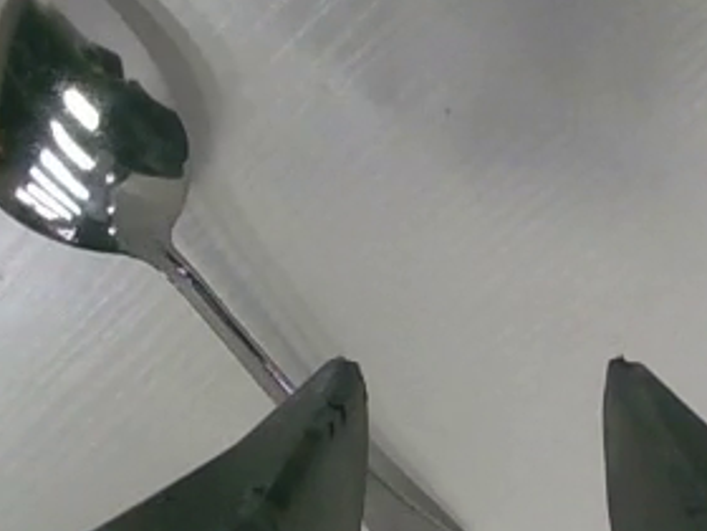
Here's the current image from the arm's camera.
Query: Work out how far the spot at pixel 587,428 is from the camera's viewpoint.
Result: Approximately 8.9 in.
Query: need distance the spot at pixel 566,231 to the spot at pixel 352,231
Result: Approximately 1.5 in.
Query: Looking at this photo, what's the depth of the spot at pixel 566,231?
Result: Approximately 7.6 in.
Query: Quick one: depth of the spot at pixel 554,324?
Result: Approximately 8.2 in.
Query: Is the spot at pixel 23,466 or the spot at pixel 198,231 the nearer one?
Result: The spot at pixel 198,231.
